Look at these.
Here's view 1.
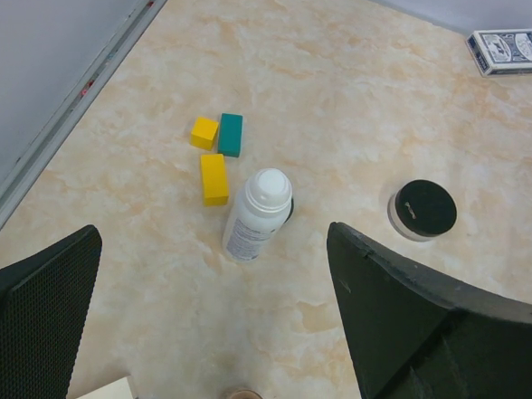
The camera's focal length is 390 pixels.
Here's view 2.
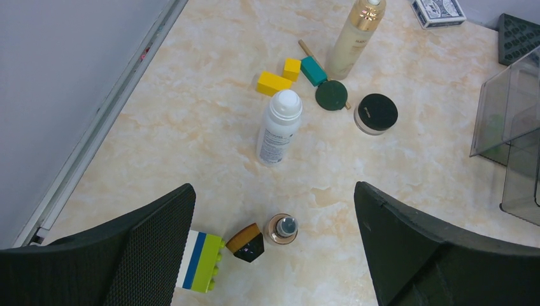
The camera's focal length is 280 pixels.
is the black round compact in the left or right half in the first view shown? right
